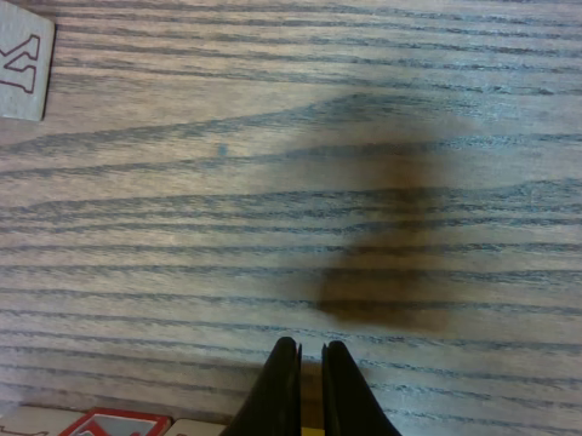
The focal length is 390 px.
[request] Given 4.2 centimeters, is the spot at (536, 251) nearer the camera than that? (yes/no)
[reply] no
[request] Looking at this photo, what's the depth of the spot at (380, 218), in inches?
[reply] 4 inches
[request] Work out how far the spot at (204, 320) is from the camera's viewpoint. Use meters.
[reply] 0.12 meters
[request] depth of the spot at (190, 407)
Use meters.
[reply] 0.13 meters
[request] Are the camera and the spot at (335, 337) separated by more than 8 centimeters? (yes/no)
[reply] yes
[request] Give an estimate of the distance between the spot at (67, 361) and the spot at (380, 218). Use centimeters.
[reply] 12 centimeters
